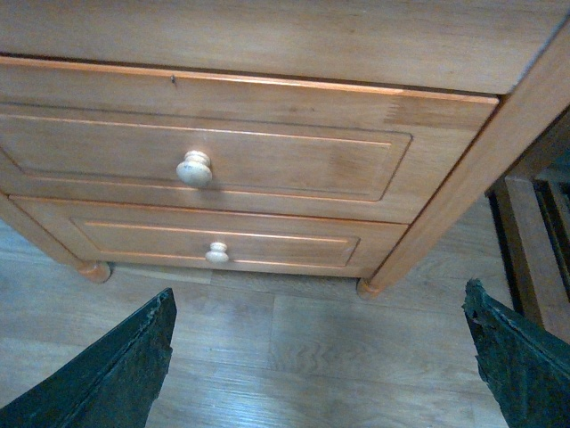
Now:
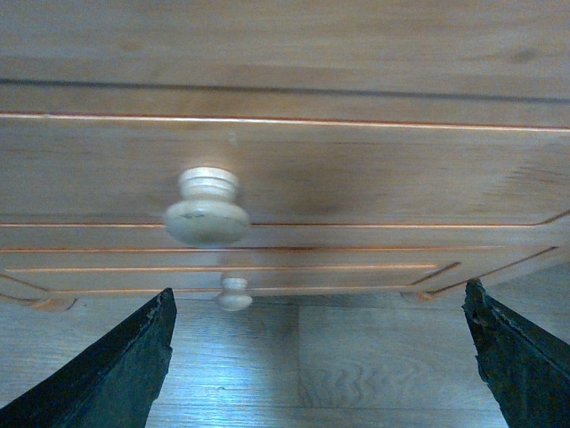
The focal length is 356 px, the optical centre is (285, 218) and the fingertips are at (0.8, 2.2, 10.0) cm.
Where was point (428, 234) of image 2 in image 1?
[319, 205]
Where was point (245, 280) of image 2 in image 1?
[225, 245]
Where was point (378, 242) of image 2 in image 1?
[294, 210]
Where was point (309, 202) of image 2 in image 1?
[244, 175]
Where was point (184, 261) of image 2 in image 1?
[186, 221]
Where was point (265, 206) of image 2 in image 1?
[224, 176]
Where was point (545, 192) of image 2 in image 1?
[356, 174]
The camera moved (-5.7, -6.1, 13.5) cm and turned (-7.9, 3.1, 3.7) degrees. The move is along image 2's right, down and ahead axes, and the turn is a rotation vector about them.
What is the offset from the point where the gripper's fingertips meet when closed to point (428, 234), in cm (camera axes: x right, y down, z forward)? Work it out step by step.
Same point in image 1: (319, 205)
Lens distortion: small
Corrected for the turn = (319, 205) rotated by (7.9, -3.1, -3.7) degrees = (297, 154)
Disparity in x = 297 - 428 = -131 px
Pixels from centre = 297 - 285 = 12 px
Depth = (focal length * move right - pixels from centre * move ahead) / disparity = (356 * (-5.7) - 12 * 13.5) / (-131) = (-2029.2 - 162) / (-131) = -2191.2 / (-131) = 16.7 cm
Right of the camera = (x - centre x) * depth / focal length = (428 - 285) * 16.7 / 356 = 6.7 cm
Down from the camera = (y - centre y) * depth / focal length = (234 - 218) * 16.7 / 356 = 0.8 cm
Offset = (right, down, depth) - fingertips = (6.7, 0.8, 16.7) - (0.8, 2.2, 10.0) = (5.9, -1.4, 6.7) cm
Between the fingers? no
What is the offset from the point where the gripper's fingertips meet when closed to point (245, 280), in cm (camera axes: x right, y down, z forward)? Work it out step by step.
Same point in image 1: (225, 245)
Lens distortion: small
Corrected for the turn = (225, 245) rotated by (7.9, -3.1, -3.7) degrees = (205, 200)
Disparity in y = 200 - 280 = -80 px
Pixels from centre = 200 - 218 = -18 px
Depth = (focal length * move down - pixels from centre * move ahead) / disparity = (356 * (-6.1) - (-18) * 13.5) / (-80) = (-2171.6 - (-243)) / (-80) = -1928.6 / (-80) = 24.1 cm
Right of the camera = (x - centre x) * depth / focal length = (245 - 285) * 24.1 / 356 = -2.7 cm
Down from the camera = (y - centre y) * depth / focal length = (280 - 218) * 24.1 / 356 = 4.2 cm
Offset = (right, down, depth) - fingertips = (-2.7, 4.2, 24.1) - (0.8, 2.2, 10.0) = (-3.5, 2.0, 14.1) cm
Between the fingers? no
